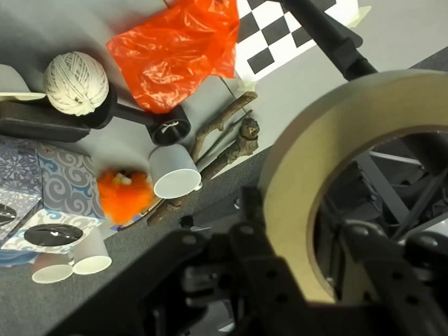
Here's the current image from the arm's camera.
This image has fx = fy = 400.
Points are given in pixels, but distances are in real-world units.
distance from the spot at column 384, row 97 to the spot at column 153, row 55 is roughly 0.445 m
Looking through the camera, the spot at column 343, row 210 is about 3.168 m away.
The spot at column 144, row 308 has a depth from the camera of 0.093 m.
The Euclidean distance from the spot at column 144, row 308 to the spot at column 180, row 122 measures 0.566 m.
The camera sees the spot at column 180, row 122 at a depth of 0.647 m.
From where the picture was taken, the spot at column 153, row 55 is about 0.538 m away.
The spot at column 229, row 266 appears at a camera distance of 0.120 m.
